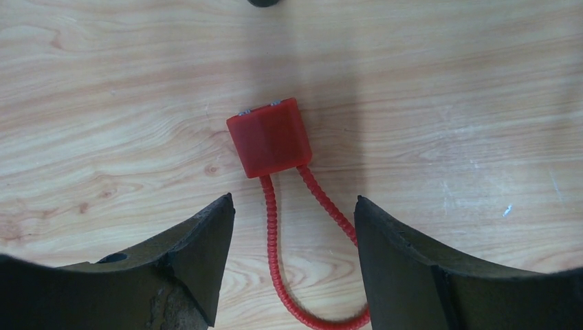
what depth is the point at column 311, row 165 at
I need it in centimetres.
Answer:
15.7 centimetres
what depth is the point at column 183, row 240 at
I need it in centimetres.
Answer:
8.9 centimetres
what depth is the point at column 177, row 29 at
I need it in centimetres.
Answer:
15.0 centimetres
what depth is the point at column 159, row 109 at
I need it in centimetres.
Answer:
16.4 centimetres
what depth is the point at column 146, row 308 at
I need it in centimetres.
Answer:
6.2 centimetres
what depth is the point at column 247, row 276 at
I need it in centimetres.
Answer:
18.2 centimetres
